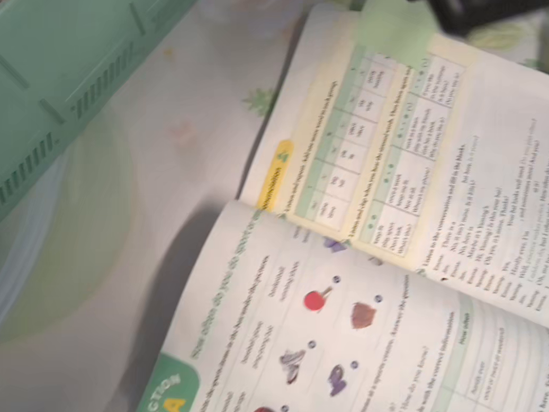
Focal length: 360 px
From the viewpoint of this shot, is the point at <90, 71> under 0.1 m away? No.
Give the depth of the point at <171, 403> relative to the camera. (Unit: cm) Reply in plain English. Relative to the camera, the point at <171, 403> sits at a depth of 19 cm.
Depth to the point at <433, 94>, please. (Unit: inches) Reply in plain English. Along the camera's viewing axis, the point at <433, 94> is 10 in out.
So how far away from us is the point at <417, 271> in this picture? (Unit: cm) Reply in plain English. From where the picture was taken, the point at <417, 271> is about 22 cm away.
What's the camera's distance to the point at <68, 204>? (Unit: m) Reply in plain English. The point at <68, 204> sits 0.24 m from the camera.
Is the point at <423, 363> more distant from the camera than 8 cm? Yes.
